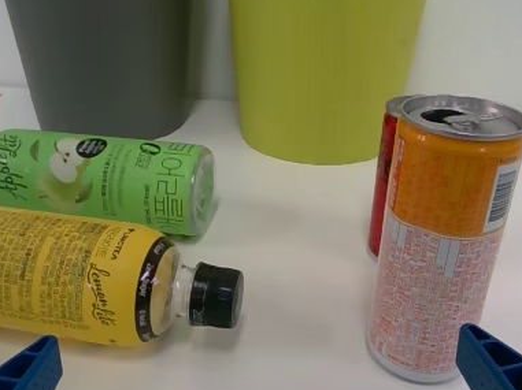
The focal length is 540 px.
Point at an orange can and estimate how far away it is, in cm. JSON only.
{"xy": [445, 237], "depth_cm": 22.4}
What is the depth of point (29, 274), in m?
0.257
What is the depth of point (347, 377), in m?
0.270
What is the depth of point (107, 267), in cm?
25.3
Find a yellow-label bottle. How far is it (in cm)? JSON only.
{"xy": [62, 273], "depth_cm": 25.5}
